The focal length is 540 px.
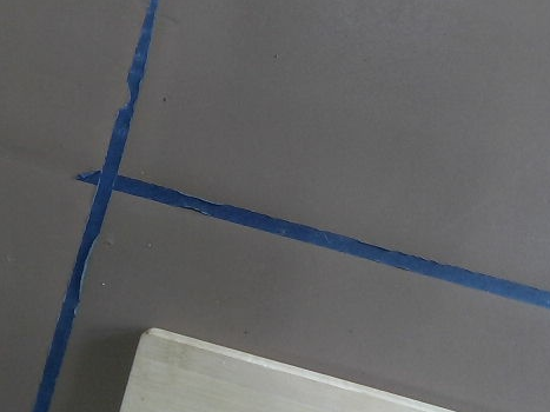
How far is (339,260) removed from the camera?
1.104ft

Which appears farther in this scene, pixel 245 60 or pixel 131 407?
pixel 245 60

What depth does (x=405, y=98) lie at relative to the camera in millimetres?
339

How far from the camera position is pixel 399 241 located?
0.336 metres

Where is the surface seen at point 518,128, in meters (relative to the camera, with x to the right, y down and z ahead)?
(0.149, -0.047, 0.337)

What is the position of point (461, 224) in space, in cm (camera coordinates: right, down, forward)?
(11.4, 1.1, 33.6)

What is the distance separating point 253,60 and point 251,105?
0.028 metres

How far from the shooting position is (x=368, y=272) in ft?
1.102

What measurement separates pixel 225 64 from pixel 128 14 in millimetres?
69

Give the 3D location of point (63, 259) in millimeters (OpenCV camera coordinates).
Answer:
(-133, 34, 340)

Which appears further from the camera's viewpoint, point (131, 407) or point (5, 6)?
point (5, 6)

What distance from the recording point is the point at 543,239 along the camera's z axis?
0.335m

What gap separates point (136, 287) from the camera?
1.109 feet

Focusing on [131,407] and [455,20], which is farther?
[455,20]

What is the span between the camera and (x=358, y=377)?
333 millimetres

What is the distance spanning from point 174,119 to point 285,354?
0.531 ft

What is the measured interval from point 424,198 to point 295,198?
0.080m

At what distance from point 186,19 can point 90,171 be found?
0.114 m

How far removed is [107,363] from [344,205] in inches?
6.97

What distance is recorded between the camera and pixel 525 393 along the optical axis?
33.1 cm

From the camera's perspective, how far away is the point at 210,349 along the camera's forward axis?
0.323m
